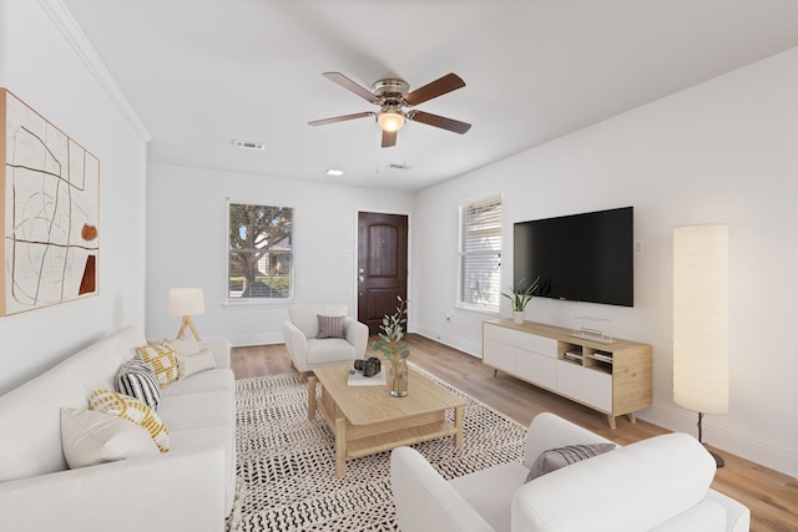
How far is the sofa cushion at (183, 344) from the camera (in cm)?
288.8
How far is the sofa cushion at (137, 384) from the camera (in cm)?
205.9
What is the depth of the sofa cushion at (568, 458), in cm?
113.8
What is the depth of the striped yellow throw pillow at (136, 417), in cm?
165.2
